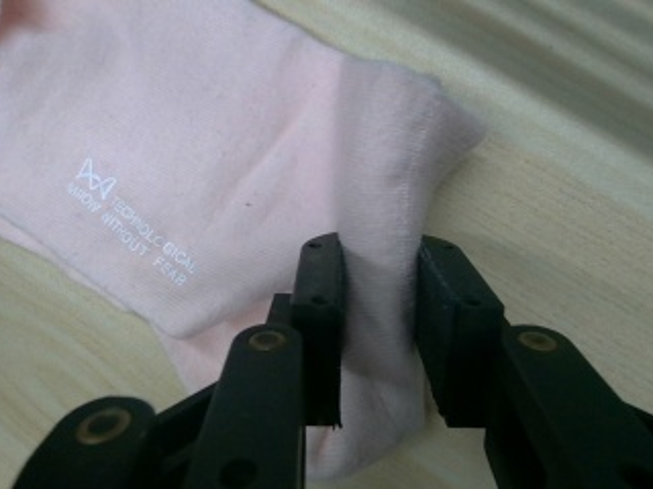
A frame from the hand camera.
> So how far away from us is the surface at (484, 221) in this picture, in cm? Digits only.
10.8
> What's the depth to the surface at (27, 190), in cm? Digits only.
13.4
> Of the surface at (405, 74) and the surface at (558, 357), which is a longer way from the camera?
surface at (405, 74)
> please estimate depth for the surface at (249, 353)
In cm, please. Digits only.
6.7
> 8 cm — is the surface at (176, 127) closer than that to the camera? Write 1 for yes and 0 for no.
0
